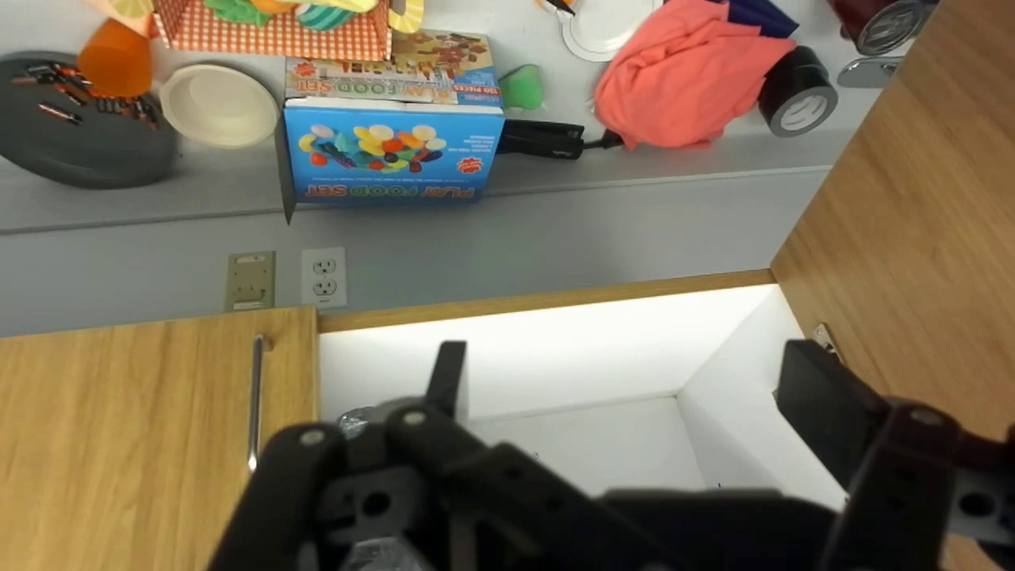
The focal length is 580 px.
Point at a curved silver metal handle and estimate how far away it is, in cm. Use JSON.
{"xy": [262, 346], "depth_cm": 43.6}
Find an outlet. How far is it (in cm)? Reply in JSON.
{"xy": [322, 268], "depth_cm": 91.3}
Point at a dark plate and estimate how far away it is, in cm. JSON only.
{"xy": [104, 153], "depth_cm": 90.4}
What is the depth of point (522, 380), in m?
0.67
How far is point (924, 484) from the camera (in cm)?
8.8
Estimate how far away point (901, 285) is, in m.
0.40
